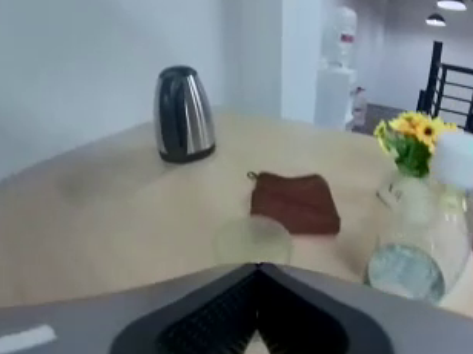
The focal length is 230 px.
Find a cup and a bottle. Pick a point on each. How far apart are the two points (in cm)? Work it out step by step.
Cup: pixel (255, 239), depth ≈ 23.4 cm
Bottle: pixel (415, 229), depth ≈ 12.4 cm
Difference in the image plane ≈ 11.0 cm
Depth difference = 23.4 - 12.4 = 11.0 cm
Straight-line distance = sqrt(difference in the image plane^2 + depth difference^2) = sqrt(11.0^2 + 11.0^2) = 15.6 cm
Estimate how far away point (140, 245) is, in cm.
32.1
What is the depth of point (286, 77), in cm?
120.2
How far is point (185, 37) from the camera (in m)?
0.909
